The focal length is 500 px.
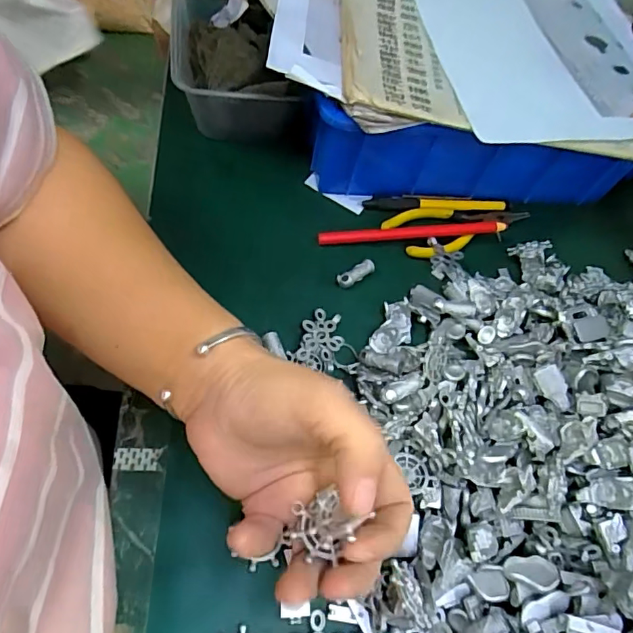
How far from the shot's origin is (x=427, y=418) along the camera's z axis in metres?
0.31

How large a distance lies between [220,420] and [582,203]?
39.9 centimetres

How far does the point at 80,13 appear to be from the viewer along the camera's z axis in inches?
53.95

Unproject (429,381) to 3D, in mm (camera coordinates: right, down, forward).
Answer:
(73, 41, 319)

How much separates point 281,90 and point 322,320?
0.17 meters

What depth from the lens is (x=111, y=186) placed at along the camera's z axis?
27.2 cm

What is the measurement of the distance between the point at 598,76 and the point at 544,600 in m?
0.38

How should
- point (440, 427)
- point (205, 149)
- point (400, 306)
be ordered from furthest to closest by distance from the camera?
point (205, 149)
point (400, 306)
point (440, 427)

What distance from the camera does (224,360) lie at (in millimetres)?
228

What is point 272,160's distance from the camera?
1.393 ft

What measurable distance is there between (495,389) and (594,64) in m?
0.29

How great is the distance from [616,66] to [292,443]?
414 mm

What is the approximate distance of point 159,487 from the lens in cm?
28.6

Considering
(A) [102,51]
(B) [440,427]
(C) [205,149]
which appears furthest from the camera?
(A) [102,51]

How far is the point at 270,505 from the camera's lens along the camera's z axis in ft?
0.78

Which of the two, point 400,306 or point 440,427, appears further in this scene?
point 400,306

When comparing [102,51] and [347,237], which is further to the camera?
[102,51]

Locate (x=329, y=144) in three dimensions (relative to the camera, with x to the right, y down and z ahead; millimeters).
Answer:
(10, -136, 393)

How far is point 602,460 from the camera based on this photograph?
0.30m

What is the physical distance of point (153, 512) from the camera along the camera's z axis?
10.95 inches

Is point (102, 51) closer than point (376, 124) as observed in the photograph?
No

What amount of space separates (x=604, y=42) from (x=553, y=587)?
1.411 ft

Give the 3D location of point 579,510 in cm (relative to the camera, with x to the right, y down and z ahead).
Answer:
(15.3, 11.3, 29.1)
